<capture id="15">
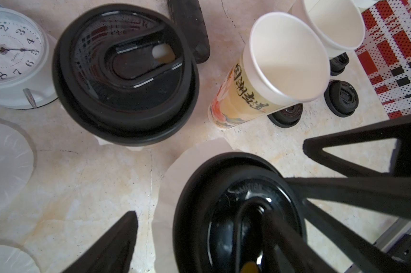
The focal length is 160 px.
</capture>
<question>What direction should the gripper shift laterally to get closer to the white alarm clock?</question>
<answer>left</answer>
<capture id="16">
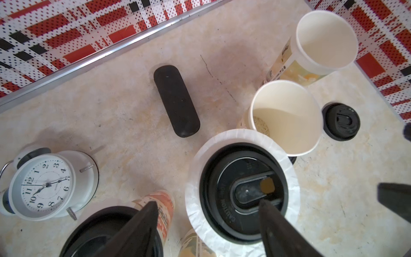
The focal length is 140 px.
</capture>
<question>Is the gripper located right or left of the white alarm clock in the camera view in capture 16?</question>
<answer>right</answer>
